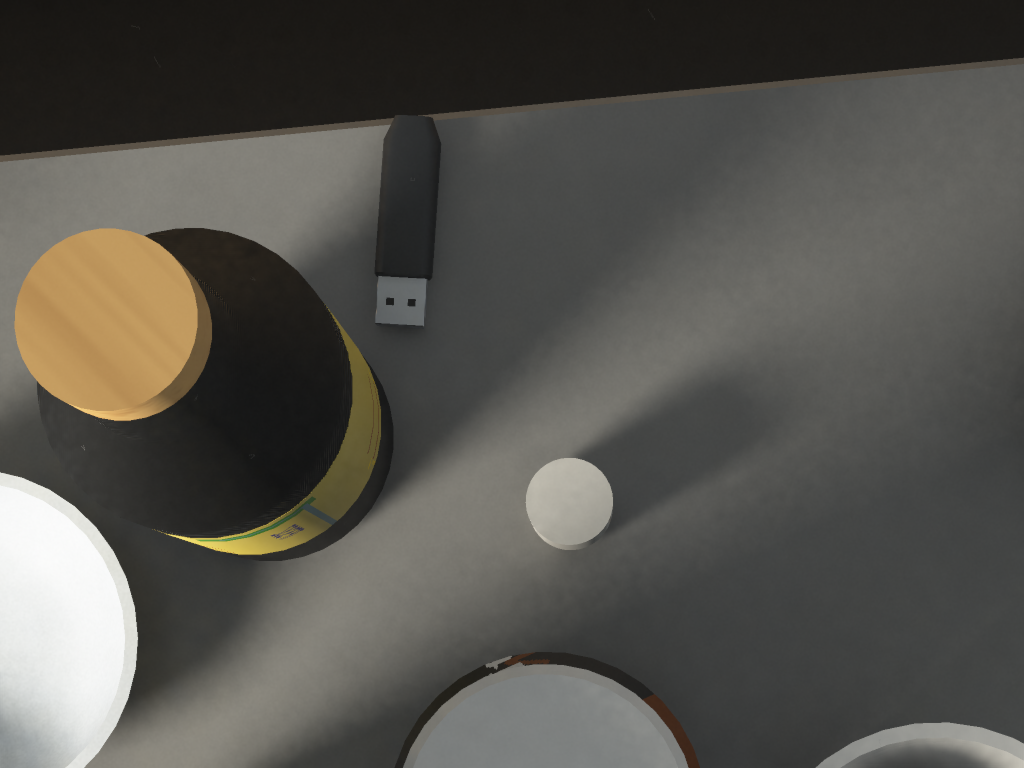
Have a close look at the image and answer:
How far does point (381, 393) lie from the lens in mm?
666

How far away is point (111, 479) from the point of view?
532 millimetres

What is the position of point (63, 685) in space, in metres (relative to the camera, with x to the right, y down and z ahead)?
(-0.108, 0.073, 0.679)

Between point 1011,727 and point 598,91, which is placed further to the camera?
point 598,91

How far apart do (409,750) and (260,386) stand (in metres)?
0.099

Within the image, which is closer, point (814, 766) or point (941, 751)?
point (941, 751)

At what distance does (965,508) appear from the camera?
681mm

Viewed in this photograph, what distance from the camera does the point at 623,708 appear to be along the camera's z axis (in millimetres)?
559

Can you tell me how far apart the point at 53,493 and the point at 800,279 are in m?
0.187

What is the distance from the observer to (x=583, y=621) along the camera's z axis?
26.80 inches

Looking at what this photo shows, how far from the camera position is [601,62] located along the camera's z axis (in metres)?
1.377

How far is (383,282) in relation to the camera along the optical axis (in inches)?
26.95

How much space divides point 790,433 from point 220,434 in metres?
0.208

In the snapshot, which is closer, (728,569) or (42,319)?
(42,319)

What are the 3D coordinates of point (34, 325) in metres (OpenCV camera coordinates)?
(-0.078, -0.010, 0.458)

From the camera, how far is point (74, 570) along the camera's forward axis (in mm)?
678

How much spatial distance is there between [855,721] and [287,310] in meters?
0.212
